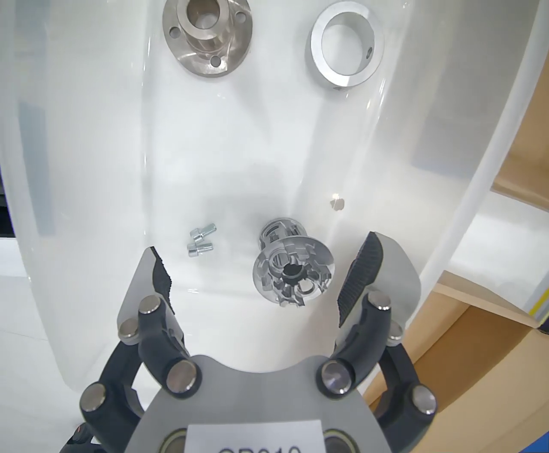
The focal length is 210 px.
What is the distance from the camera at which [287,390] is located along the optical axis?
0.178 ft

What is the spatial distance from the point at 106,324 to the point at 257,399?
10.00 inches

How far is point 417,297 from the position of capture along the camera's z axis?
0.08 m

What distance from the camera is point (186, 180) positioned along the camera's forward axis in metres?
0.18

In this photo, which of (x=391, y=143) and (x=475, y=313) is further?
(x=475, y=313)

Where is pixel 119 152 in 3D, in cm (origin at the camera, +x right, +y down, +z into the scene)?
(-11.9, -6.1, 16.2)

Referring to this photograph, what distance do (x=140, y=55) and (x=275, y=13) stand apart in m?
0.10

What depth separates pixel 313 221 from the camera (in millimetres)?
198

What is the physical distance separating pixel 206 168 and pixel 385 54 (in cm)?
16.7

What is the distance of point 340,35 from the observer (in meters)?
0.14

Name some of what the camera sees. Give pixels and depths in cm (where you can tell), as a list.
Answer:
- flanged bushing (206, 37): 12.5 cm
- clear tray (85, 172)
- ring collar (346, 47)
- toothed hub (294, 272)

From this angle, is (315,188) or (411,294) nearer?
(411,294)

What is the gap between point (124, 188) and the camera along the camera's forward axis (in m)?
0.17

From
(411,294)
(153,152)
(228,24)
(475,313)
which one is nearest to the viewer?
(411,294)

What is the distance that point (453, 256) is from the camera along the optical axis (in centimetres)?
22.6

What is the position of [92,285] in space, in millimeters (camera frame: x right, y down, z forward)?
(-176, 58, 204)

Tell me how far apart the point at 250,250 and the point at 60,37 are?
0.22 m

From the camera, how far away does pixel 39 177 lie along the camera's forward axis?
0.16 meters
